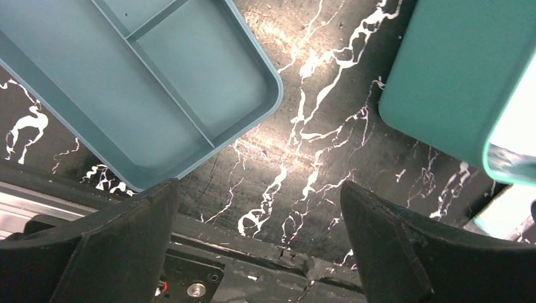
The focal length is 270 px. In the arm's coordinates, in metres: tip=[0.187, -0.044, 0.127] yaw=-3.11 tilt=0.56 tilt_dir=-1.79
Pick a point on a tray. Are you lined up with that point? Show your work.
Tray: at (150, 72)
Spot straight below the gripper: (241, 133)
Gap right in the image ≈ -0.074 m
Gap up in the image ≈ 0.055 m
Image right, in the arm's axes = (cos(yaw), sin(yaw)) = (cos(-3.11), sin(-3.11)) = (-1.000, -0.032)
Image up, in the arm's axes = (-sin(yaw), cos(yaw)) = (0.032, -1.000)
Move = gap right * image right + gap up * image up = -0.074 * (-1.000, -0.032) + 0.055 * (0.032, -1.000) = (0.076, -0.053) m
New position = tip + move = (0.187, -0.044) + (0.076, -0.053) = (0.263, -0.097) m
Distance to move = sqrt(0.076^2 + (-0.053)^2) = 0.093 m
Lined up (within 0.02 m)? 0.093 >= 0.02, so no
